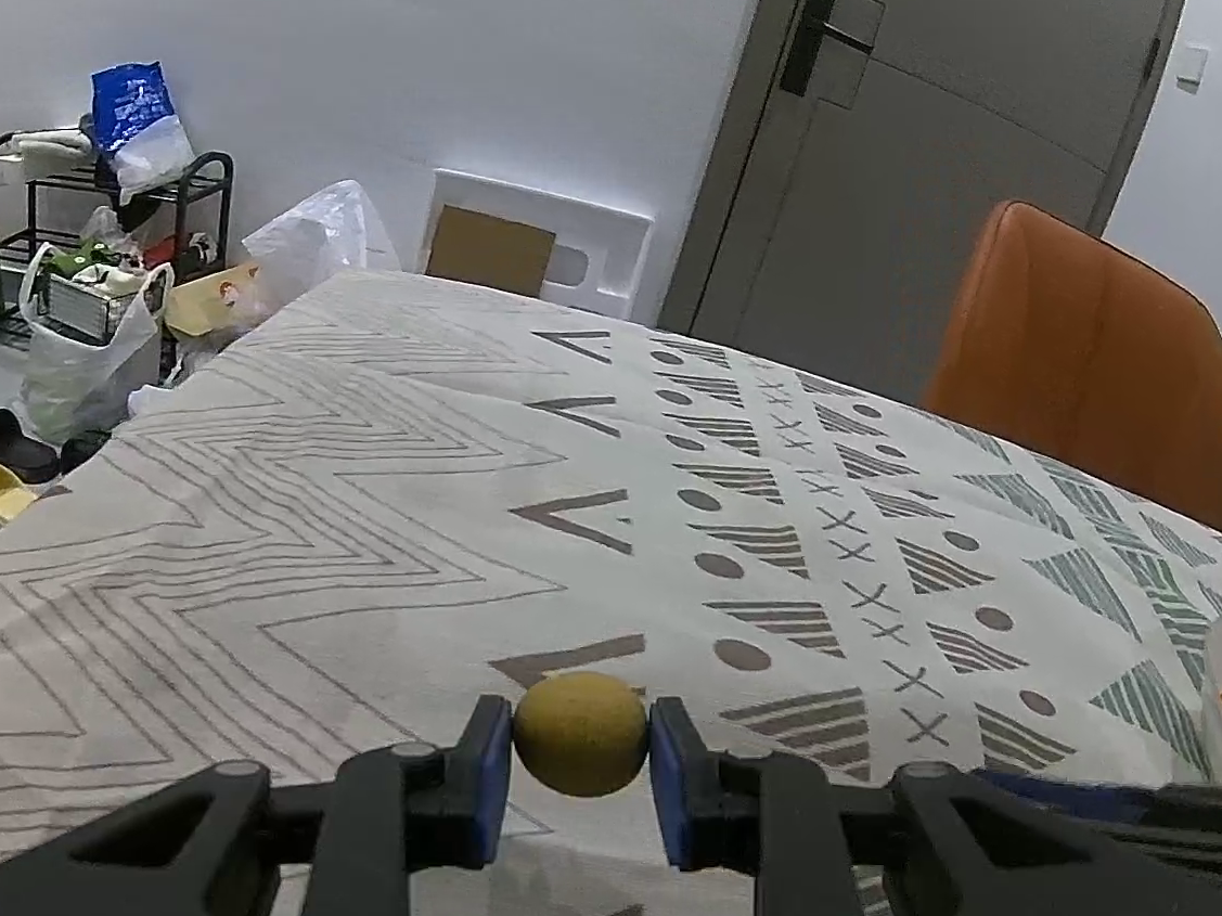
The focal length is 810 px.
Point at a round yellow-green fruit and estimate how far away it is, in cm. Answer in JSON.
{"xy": [578, 733], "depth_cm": 13.7}
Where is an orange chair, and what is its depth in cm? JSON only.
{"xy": [1092, 355], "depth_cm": 71.5}
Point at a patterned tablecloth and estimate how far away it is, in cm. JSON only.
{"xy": [334, 495], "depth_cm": 26.4}
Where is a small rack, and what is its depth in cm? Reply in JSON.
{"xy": [105, 234], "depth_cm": 142.9}
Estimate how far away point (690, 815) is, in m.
0.100
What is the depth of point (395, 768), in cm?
9.7
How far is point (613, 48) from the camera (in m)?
1.388
